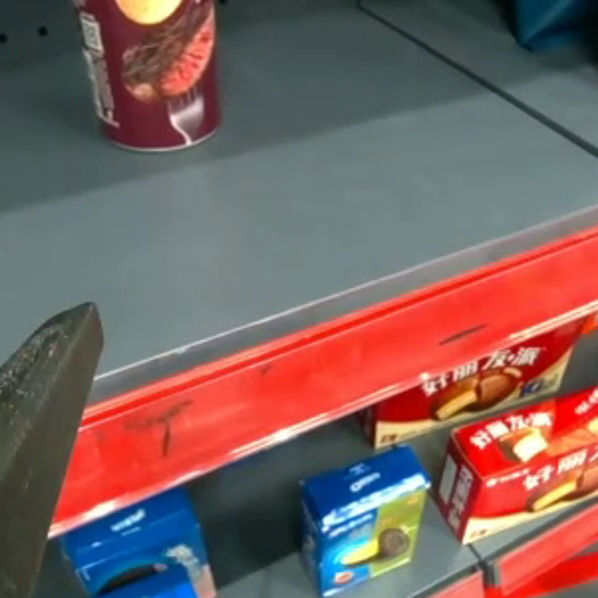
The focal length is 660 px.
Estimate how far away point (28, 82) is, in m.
0.373
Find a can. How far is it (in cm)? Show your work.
Position in the image: (148, 36)
Opposite edges: (89, 77), (214, 71)
Apparent size = sqrt((214 - 89)**2 + (77 - 71)**2) = 125 px
Physical size ~ 5.6 cm
Depth = focal length * physical size / apparent size = 660 * 5.6 / 125 = 29.6 cm
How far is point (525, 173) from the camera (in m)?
0.307
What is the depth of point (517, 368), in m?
0.667
